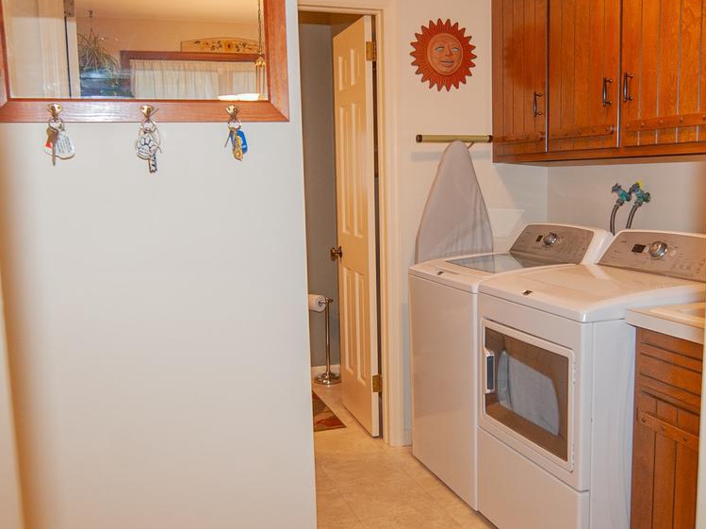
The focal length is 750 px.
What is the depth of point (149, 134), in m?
1.676
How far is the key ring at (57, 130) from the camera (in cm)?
162.0
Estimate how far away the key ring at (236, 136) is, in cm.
174.3
